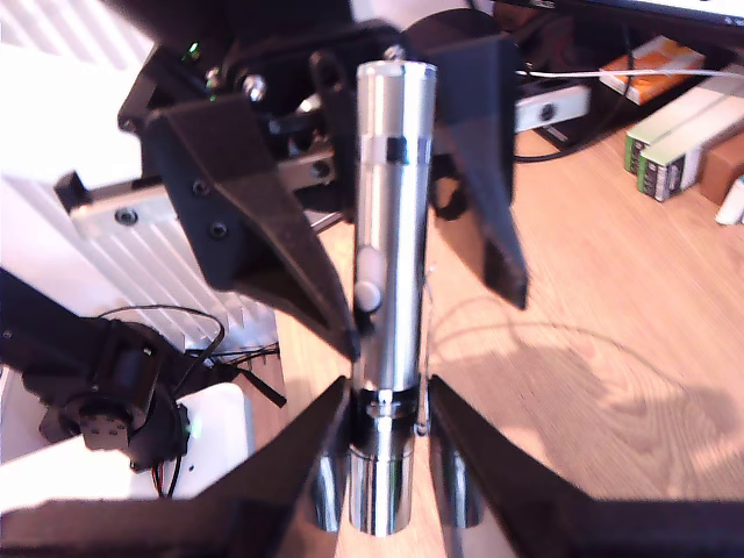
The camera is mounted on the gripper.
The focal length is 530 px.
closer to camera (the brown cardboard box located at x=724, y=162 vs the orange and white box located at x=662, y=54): brown cardboard box
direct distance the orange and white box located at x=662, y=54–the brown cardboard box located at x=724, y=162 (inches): 8.1
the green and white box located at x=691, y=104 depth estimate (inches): 22.0
